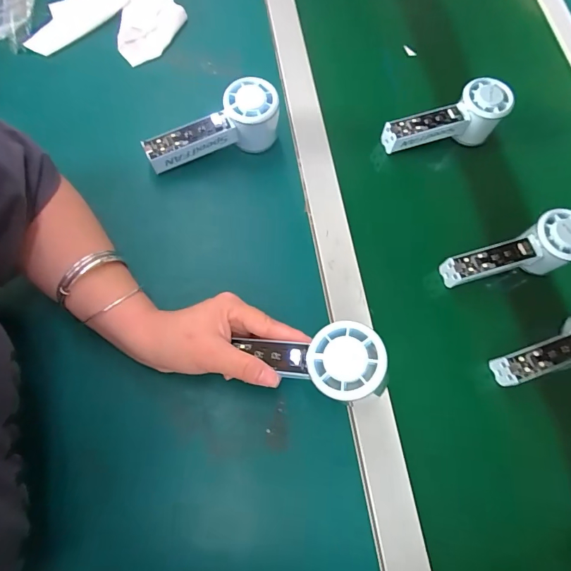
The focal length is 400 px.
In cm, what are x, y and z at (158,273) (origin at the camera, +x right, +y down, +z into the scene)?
(-13.2, -1.2, 42.0)

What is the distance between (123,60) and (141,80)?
3.3 cm

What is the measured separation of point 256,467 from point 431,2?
816 millimetres

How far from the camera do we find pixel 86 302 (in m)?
0.337

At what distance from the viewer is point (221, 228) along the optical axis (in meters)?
0.444

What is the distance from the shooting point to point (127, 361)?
37.8 cm

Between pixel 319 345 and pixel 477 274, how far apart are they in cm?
22.1

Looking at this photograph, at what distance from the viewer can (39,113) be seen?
1.521 feet

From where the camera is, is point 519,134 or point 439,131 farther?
point 519,134

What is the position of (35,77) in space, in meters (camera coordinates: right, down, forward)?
(-0.296, -0.246, 0.478)

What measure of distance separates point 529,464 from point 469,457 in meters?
0.062

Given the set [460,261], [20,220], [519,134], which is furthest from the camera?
[519,134]

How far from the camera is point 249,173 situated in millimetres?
466

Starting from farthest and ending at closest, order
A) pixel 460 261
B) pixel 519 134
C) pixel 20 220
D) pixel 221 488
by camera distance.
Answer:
pixel 519 134 > pixel 460 261 > pixel 221 488 > pixel 20 220

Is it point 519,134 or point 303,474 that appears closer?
point 303,474

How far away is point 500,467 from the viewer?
1.518ft

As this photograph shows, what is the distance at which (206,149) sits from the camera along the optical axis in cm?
44.8

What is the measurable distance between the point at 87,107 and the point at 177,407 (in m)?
0.365

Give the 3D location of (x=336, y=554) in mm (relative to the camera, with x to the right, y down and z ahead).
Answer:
(43, 227, 342)

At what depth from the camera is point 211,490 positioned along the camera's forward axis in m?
0.364

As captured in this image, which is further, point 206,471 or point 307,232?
point 307,232

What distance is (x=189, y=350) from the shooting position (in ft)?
1.041

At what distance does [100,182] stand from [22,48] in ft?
0.669
